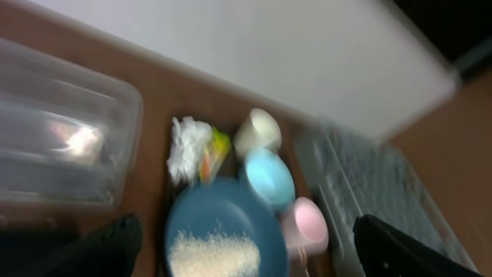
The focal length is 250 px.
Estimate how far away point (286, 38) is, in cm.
60.8
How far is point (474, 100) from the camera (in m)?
0.847
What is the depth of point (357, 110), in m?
0.903
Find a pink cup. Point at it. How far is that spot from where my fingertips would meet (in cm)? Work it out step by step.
Where the fingertips would meet: at (245, 227), depth ≈ 9.5 cm
Pink cup: at (304, 229), depth ≈ 42.0 cm
Ahead = object depth - fingertip depth = 42.0 - 9.5 = 32.5 cm
Right of the fingertips ≈ 9.7 cm
Down from the fingertips ≈ 11.8 cm
Straight-line distance = sqrt(ahead^2 + right^2 + down^2) = sqrt(32.5^2 + 9.7^2 + 11.8^2) = 35.9 cm
